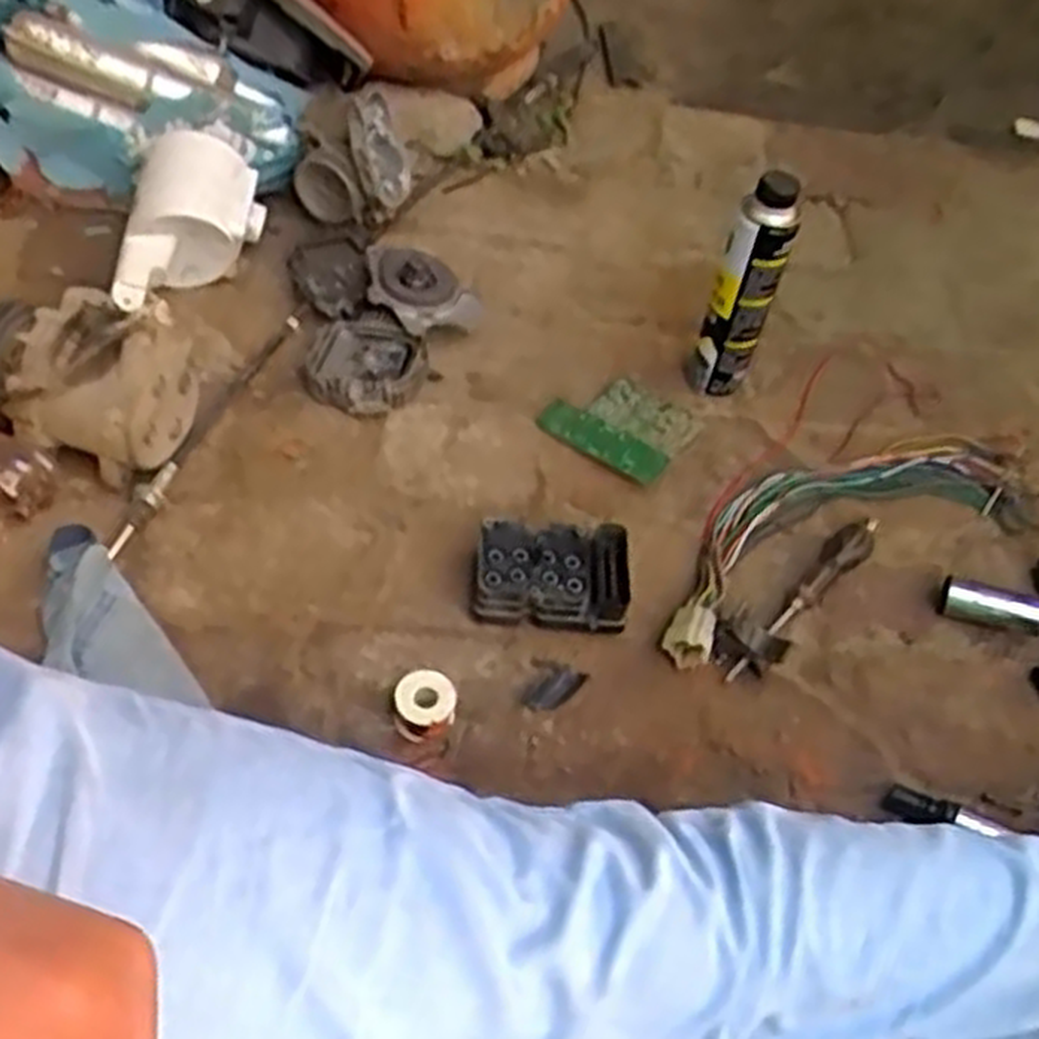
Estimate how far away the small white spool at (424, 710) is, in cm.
77.7
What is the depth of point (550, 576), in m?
0.823
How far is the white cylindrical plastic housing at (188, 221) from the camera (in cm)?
102.6
